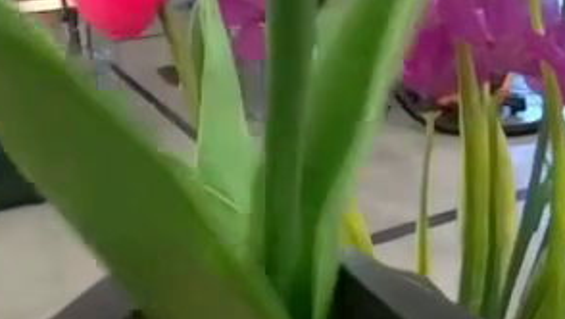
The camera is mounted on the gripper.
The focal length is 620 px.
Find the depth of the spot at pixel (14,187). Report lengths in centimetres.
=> 262.1 centimetres.
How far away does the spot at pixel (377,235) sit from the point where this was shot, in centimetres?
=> 253.8 centimetres.
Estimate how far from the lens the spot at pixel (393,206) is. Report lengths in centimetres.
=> 275.5 centimetres.
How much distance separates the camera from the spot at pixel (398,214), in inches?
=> 106.4 inches.
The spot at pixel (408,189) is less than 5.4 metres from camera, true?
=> Yes.
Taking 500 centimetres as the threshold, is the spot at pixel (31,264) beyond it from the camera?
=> No.
